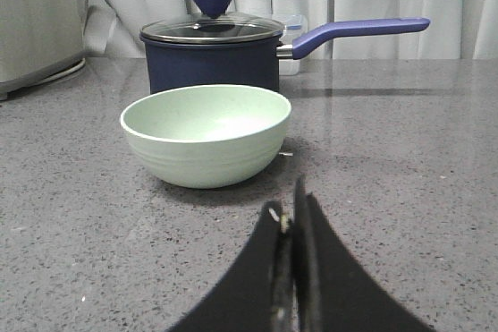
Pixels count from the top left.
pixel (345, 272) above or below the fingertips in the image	below
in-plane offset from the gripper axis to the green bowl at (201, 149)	5.9 centimetres to the left, then 5.9 centimetres down
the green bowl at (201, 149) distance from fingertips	19.5 centimetres
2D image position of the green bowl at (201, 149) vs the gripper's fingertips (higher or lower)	higher
